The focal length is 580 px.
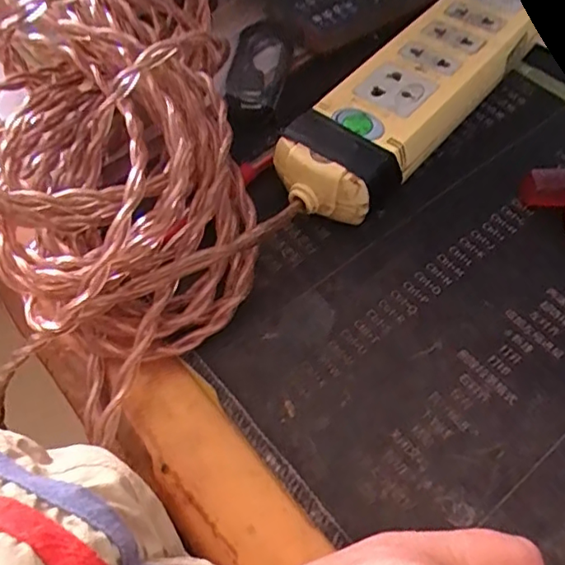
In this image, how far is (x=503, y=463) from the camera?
0.740 ft

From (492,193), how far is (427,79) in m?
0.068

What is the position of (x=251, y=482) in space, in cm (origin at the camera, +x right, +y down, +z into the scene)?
(-1.2, 7.8, 22.9)

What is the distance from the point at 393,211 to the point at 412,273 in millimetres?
40

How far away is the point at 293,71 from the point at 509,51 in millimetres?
122

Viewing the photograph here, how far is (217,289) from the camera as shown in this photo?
0.259 m

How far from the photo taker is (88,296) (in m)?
0.232

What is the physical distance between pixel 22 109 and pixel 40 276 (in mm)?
99

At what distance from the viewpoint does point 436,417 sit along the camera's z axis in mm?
236

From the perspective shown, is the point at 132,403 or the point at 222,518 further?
the point at 132,403

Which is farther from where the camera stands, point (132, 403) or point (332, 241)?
point (332, 241)

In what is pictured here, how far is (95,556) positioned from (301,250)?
0.163 metres

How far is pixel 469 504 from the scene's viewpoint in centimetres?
21.8

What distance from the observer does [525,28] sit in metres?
0.331

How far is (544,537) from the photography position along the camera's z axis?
0.211 metres

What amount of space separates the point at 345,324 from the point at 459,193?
0.328 ft

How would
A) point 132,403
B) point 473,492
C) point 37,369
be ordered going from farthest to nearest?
point 37,369 > point 132,403 > point 473,492

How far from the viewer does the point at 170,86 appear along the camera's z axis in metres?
0.279

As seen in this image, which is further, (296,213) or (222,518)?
(296,213)

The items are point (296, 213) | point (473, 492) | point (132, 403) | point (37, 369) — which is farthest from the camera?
point (37, 369)

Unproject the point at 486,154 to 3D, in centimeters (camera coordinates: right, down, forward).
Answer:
(11.1, -7.0, 31.8)

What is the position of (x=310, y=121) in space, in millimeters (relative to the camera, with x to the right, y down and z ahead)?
(14, -79, 286)

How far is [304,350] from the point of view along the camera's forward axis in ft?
0.833
